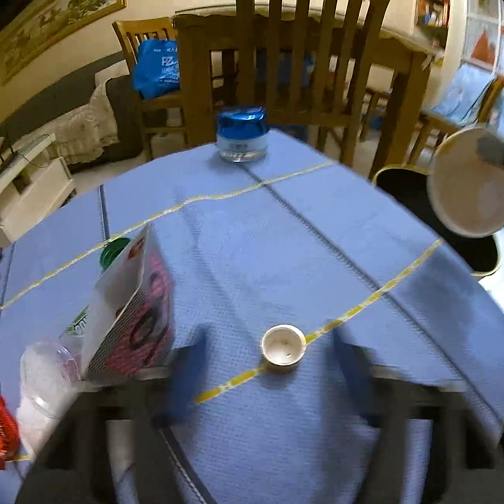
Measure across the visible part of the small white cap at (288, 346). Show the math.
True size: about 2.5 cm
Edge pixels: (260, 346), (306, 346)
Size in the image = 306 - 260 = 46 px
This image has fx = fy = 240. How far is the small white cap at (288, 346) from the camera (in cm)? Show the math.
Distance from the camera = focal length * true size / size in the image = 240 * 2.5 / 46 = 13.0 cm
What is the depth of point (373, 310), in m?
0.147
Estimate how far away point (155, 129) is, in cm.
95.6
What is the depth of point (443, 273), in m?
0.170
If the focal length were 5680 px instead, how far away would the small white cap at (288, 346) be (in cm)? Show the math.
Distance from the camera = focal length * true size / size in the image = 5680 * 2.5 / 46 = 308.7 cm
